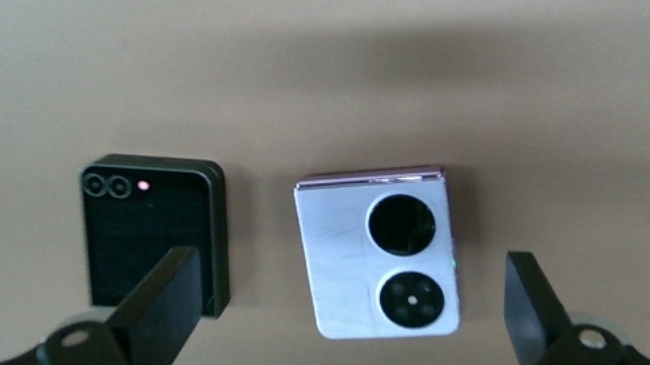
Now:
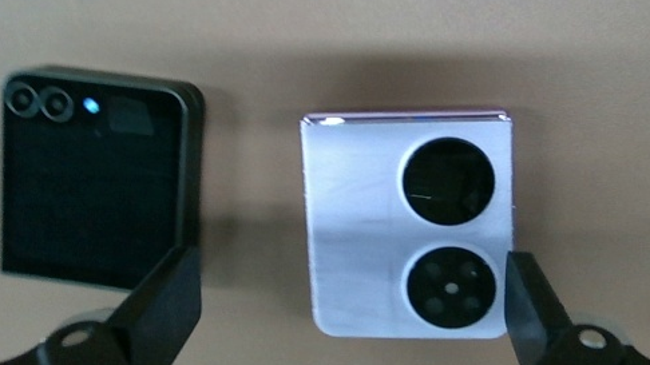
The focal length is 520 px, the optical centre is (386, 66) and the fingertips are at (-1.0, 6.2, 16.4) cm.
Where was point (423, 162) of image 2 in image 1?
[382, 212]
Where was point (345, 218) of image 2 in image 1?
[331, 255]
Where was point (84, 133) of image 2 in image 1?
[140, 205]
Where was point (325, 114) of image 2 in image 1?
[312, 180]
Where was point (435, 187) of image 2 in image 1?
[393, 229]
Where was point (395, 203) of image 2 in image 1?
[365, 242]
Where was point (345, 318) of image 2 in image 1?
[339, 326]
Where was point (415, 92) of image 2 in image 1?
[382, 155]
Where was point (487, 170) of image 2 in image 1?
[430, 215]
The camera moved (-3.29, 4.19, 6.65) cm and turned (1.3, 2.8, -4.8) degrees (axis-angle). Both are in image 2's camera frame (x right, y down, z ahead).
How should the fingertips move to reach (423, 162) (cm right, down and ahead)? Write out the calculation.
Match in image 1: (382, 212)
Lens distortion: small
Corrected for the turn = (382, 212) rotated by (-1.3, -2.8, 4.8) degrees = (344, 223)
Parallax in x = 344 - 423 = -79 px
Pixels from centre = 344 - 386 = -42 px
Depth = (focal length × move right - pixels from centre × move ahead) / parallax = (520 × (-3.29) - (-42) × 6.65) / (-79) = (-1710.8 - (-279.3)) / (-79) = -1431.5 / (-79) = 18.1 cm
Right of the camera = (x - centre x) × depth / focal length = (423 - 386) × 18.1 / 520 = 1.3 cm
Down from the camera = (y - centre y) × depth / focal length = (162 - 66) × 18.1 / 520 = 3.3 cm
From the fingertips = (right, down, depth) - fingertips = (1.3, 3.3, 18.1) - (-1.0, 6.2, 16.4) = (2.3, -2.9, 1.7) cm
Between the fingers? no
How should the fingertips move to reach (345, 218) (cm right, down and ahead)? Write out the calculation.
Match in image 1: (331, 255)
Lens distortion: small
Corrected for the turn = (331, 255) rotated by (-1.3, -2.8, 4.8) degrees = (288, 263)
Parallax in x = 288 - 345 = -57 px
Pixels from centre = 288 - 386 = -98 px
Depth = (focal length × move right - pixels from centre × move ahead) / parallax = (520 × (-3.29) - (-98) × 6.65) / (-57) = (-1710.8 - (-651.7)) / (-57) = -1059.1 / (-57) = 18.6 cm
Right of the camera = (x - centre x) × depth / focal length = (345 - 386) × 18.6 / 520 = -1.5 cm
Down from the camera = (y - centre y) × depth / focal length = (218 - 66) × 18.6 / 520 = 5.4 cm
From the fingertips = (right, down, depth) - fingertips = (-1.5, 5.4, 18.6) - (-1.0, 6.2, 16.4) = (-0.5, -0.8, 2.2) cm
Between the fingers? no
